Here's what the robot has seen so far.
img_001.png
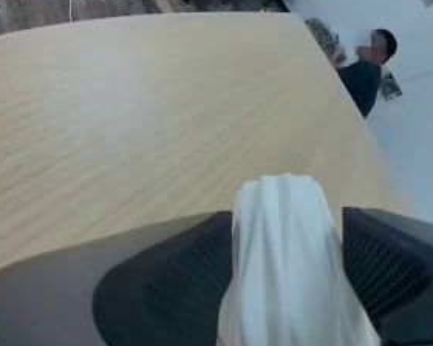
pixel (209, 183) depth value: 145 mm
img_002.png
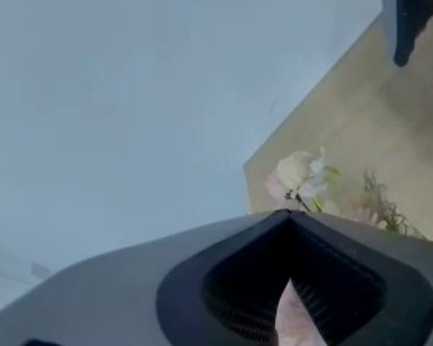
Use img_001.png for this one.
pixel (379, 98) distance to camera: 1910 mm
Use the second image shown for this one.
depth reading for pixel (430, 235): 227 mm
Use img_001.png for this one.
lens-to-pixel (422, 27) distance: 1239 mm
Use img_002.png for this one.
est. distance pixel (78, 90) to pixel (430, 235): 688 mm
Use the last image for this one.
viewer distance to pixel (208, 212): 1117 mm
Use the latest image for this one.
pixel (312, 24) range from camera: 368 mm
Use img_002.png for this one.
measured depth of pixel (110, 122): 587 mm
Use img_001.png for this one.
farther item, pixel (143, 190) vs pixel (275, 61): pixel (275, 61)
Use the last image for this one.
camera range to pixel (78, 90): 496 mm
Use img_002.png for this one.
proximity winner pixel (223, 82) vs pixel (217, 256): pixel (217, 256)
